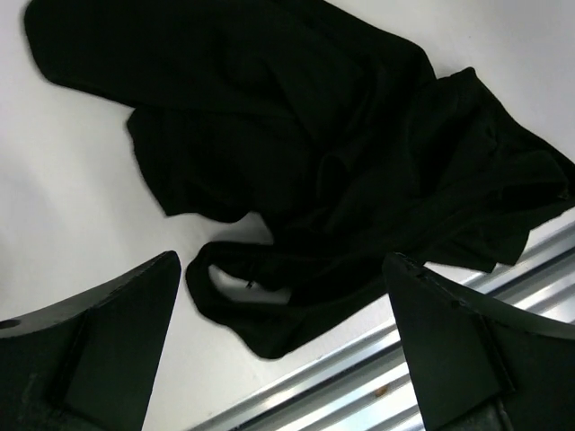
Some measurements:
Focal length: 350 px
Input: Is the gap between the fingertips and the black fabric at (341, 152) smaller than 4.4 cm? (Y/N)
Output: N
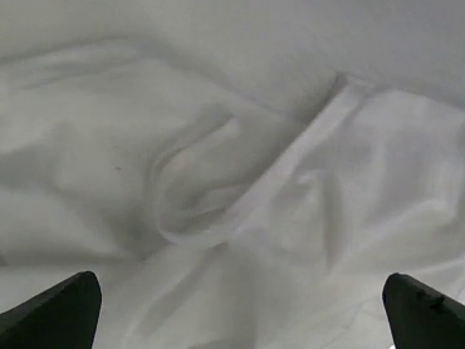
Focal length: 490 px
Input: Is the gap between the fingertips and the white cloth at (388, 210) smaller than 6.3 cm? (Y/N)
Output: N
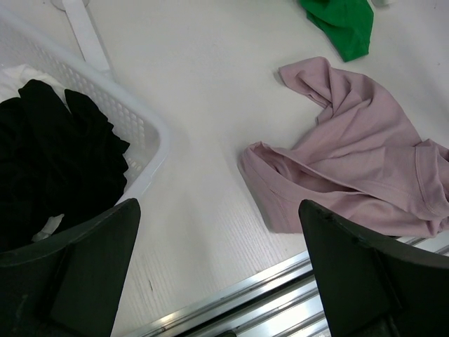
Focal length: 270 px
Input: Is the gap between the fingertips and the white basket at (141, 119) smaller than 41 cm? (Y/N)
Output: Y
